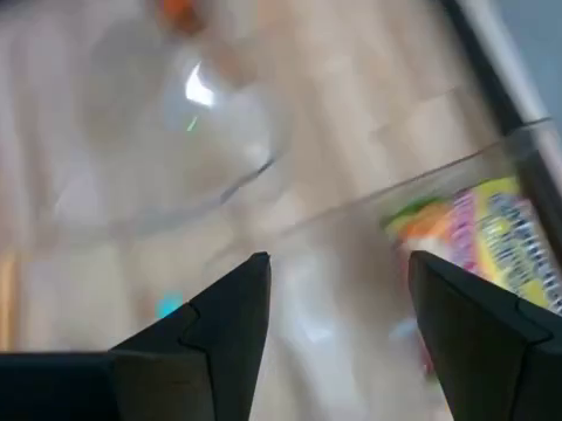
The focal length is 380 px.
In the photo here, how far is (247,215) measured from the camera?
13.54 inches

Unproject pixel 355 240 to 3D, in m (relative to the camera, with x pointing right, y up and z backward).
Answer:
(0.063, -0.025, -0.321)

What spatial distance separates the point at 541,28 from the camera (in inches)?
13.40

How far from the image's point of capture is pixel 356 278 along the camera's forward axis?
0.316 metres

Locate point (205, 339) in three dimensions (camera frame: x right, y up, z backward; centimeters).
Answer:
(-1.2, -2.1, -6.3)

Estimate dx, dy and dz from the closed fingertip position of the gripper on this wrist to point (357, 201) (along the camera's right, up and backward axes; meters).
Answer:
(0.047, 0.026, -0.218)

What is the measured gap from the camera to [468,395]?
0.081m

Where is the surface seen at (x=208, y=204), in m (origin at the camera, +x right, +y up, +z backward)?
(-0.064, 0.006, -0.353)

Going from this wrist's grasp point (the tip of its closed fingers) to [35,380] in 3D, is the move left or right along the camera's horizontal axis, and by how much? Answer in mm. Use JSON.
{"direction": "left", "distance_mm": 43}

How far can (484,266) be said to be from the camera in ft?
0.840

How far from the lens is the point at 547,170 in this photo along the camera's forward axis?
0.289m

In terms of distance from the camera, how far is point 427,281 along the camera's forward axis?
3.95 inches

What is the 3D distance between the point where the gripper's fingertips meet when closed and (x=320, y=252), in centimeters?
21.9

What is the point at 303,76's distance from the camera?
0.355 metres

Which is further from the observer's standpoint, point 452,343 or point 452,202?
point 452,202

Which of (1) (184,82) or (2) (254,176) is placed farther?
(1) (184,82)

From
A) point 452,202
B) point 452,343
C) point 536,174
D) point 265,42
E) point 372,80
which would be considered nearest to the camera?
point 452,343

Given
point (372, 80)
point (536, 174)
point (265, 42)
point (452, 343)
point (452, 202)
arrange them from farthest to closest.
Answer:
point (265, 42)
point (372, 80)
point (536, 174)
point (452, 202)
point (452, 343)

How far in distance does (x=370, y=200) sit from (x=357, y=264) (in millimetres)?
56

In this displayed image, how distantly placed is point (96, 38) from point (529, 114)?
42.3 cm

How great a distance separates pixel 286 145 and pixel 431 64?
0.150 m

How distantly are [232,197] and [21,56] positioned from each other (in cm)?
28.5

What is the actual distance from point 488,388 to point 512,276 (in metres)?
0.217

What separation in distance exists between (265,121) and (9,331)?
11.82 inches

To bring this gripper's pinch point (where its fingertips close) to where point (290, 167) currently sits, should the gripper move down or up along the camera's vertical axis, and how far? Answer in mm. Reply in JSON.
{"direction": "up", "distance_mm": 56}

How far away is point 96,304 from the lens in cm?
35.9

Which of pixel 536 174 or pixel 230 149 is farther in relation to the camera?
pixel 230 149
